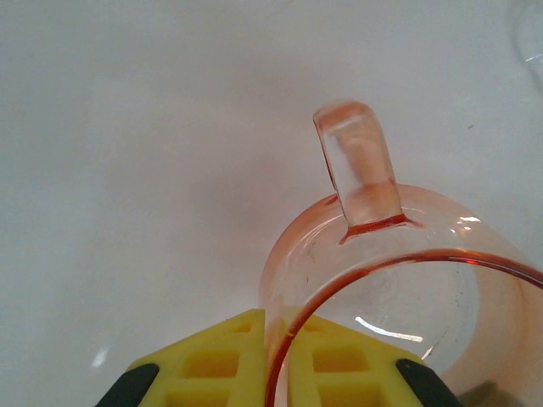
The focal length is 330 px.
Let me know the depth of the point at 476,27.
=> 8.0 inches
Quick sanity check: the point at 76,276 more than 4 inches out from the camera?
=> Yes
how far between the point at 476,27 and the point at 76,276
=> 10.7 inches
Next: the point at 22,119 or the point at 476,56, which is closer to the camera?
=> The point at 22,119
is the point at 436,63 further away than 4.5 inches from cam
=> Yes
